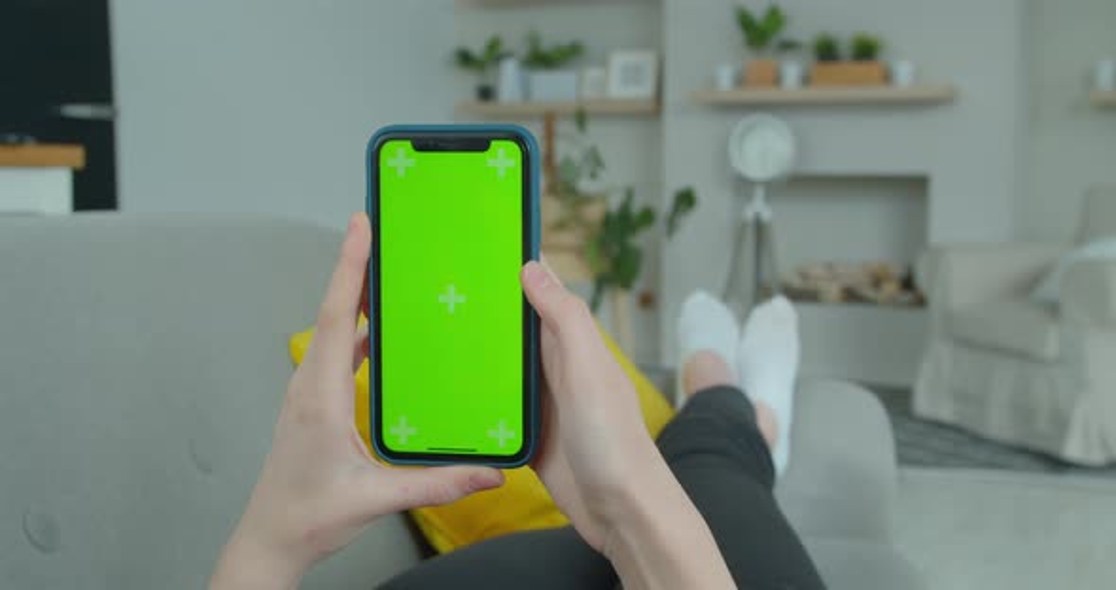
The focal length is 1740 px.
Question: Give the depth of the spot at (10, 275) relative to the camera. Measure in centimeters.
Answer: 81.8 centimeters

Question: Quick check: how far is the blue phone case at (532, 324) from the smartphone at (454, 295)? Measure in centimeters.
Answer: 3.8 centimeters

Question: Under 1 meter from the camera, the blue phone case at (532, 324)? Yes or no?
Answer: Yes

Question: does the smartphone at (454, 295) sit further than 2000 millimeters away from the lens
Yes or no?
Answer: No

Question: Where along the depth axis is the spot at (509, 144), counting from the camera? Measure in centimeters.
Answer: 78.2 centimeters

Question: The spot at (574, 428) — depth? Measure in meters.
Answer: 0.747 meters

